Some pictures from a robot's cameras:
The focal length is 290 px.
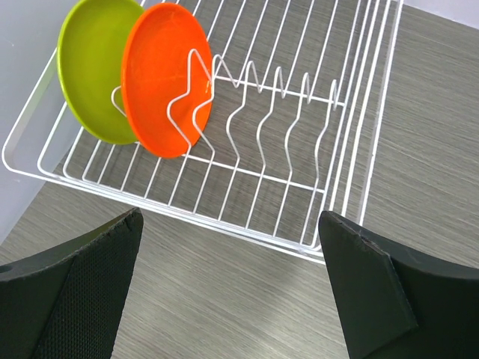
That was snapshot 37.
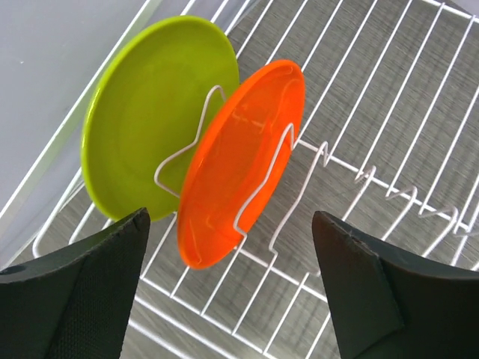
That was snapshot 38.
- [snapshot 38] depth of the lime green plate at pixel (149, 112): 186 mm
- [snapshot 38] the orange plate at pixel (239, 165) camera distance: 199 mm
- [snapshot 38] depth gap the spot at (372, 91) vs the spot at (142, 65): 124 mm
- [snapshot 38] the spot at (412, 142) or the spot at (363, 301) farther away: the spot at (412, 142)
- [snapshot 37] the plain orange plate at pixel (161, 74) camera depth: 289 mm
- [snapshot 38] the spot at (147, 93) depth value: 177 mm
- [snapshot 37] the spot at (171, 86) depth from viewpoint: 303 mm
